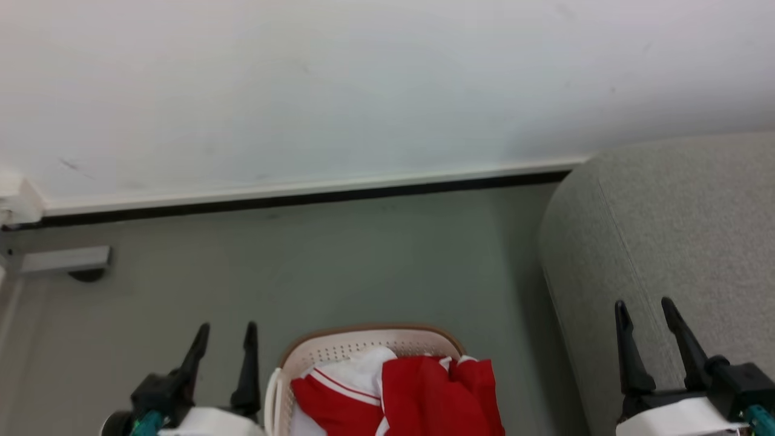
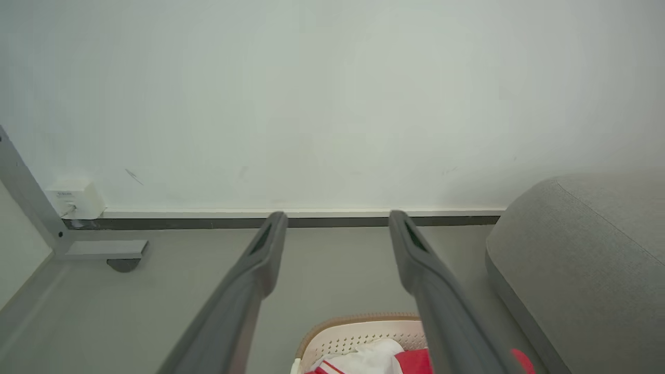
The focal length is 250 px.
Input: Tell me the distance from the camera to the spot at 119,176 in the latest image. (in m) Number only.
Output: 0.620
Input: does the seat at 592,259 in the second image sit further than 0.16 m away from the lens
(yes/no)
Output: yes
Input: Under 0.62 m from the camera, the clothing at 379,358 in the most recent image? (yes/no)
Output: yes
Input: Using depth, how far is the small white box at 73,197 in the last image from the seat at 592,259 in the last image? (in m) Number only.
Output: 1.072
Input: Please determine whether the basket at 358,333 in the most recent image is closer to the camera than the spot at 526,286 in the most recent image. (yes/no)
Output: yes
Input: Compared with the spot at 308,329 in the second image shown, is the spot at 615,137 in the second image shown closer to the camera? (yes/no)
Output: no
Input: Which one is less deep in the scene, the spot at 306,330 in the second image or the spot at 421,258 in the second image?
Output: spot at 421,258 in the second image
